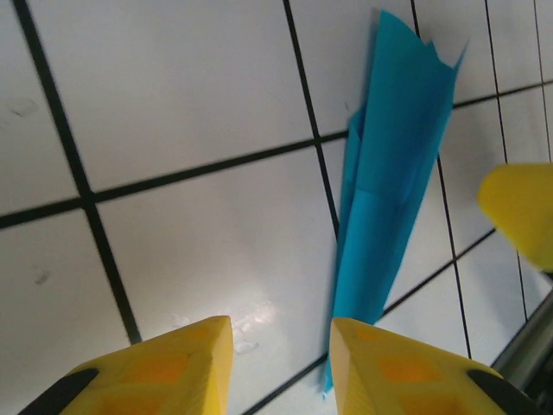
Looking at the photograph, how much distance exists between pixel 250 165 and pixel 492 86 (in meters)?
0.232

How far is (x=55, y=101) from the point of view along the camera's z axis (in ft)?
0.333

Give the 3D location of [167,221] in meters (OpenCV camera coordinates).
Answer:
(-0.038, 0.004, 0.121)

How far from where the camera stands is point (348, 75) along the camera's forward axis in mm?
173

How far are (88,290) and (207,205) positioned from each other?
0.159 feet

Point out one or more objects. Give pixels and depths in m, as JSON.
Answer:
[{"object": "paper plane", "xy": [393, 199], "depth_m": 0.192}]

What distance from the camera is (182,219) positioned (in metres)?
0.124

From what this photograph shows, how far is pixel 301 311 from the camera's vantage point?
0.511 ft

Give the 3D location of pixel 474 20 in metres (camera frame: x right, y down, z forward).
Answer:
(0.147, -0.139, 0.248)

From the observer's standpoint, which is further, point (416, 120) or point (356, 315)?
point (416, 120)

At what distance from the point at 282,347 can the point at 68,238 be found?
9.6 centimetres

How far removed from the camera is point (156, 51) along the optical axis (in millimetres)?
118

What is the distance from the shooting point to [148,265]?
0.384ft

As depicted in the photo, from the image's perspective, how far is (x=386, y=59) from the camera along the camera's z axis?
18.6 cm

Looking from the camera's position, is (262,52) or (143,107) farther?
(262,52)

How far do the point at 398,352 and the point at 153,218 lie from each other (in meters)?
0.087

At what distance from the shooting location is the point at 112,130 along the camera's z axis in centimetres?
11.1

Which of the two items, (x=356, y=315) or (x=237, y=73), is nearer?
(x=237, y=73)
